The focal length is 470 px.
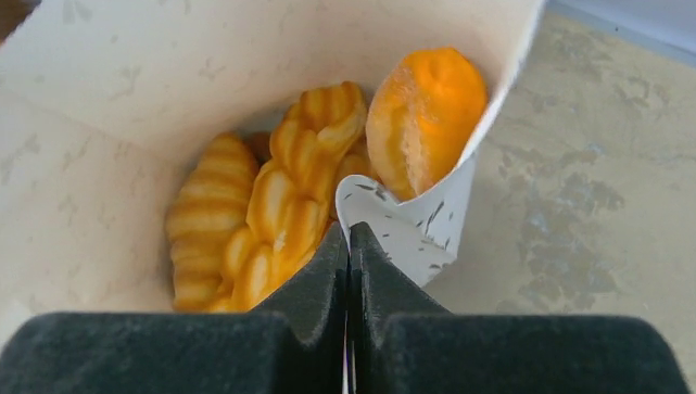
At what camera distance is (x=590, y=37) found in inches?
20.24

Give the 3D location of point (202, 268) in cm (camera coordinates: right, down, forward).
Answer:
(-8.5, 4.2, 27.8)

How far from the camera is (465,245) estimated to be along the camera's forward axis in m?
0.457

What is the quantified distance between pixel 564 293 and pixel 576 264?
0.031m

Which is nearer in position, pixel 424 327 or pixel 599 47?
pixel 424 327

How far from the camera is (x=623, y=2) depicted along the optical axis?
49.8cm

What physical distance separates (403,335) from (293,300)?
0.053m

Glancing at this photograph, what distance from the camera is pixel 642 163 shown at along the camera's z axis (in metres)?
0.470

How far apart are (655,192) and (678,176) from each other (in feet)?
0.103

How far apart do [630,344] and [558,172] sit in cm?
48.2

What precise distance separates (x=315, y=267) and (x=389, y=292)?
20 mm

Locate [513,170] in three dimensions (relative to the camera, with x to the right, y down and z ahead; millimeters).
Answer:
(169, -27, 476)

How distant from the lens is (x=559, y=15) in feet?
1.722

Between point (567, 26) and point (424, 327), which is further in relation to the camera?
point (567, 26)

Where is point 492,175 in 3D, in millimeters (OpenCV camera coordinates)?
(147, -22, 476)

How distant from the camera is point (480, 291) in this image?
0.445 meters

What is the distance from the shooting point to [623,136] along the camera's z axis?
1.573 feet

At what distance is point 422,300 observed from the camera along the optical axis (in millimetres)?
86

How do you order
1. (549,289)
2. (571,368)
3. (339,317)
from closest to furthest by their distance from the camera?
(571,368)
(339,317)
(549,289)

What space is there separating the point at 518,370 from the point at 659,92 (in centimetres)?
57.4

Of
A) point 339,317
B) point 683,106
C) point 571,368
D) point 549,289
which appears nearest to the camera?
point 571,368

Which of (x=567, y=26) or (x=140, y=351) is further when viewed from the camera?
(x=567, y=26)

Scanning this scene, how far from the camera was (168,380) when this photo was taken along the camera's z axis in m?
0.032
